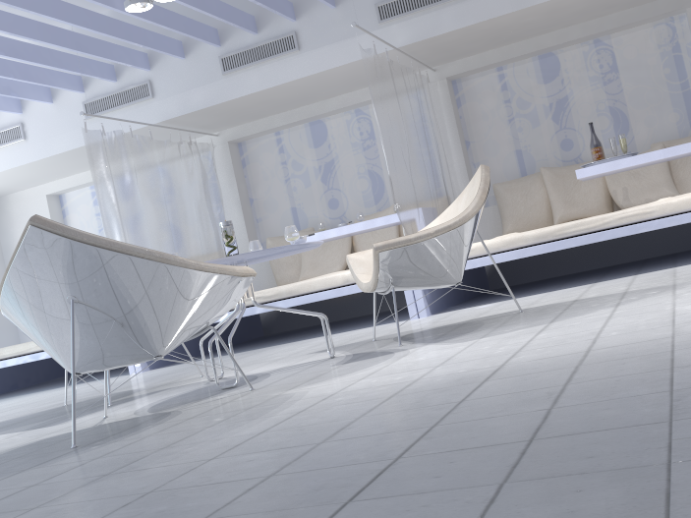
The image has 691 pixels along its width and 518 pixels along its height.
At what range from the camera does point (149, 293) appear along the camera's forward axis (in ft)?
9.66

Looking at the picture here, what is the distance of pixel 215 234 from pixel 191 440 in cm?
560

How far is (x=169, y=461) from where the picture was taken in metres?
2.10

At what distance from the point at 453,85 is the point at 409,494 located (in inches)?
266

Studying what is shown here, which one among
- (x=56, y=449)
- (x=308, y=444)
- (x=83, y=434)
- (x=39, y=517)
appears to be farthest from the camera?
(x=83, y=434)

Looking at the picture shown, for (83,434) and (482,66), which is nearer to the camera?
(83,434)

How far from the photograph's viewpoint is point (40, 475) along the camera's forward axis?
2.34 meters

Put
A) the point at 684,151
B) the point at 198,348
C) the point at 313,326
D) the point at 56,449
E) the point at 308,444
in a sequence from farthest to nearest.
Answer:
the point at 313,326
the point at 198,348
the point at 684,151
the point at 56,449
the point at 308,444

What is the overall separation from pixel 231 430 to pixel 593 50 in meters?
5.87

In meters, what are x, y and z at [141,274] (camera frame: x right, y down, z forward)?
(-0.68, 0.05, 2.91)

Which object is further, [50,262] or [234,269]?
[234,269]

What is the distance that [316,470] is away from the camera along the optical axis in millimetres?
1627

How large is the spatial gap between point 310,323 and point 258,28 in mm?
2728

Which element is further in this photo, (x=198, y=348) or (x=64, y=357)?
(x=198, y=348)

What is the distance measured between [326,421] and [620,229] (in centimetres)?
346

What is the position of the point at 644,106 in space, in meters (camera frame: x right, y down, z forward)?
(2.47, -1.26, 7.16)

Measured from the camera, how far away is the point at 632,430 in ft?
4.60

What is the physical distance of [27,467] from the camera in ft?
8.40

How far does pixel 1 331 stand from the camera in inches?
359

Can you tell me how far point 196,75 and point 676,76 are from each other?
13.0ft

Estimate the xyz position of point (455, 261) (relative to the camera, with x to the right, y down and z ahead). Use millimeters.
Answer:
(503, 13, 3980)

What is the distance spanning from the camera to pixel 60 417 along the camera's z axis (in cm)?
406

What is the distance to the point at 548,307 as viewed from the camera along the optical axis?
4.25m
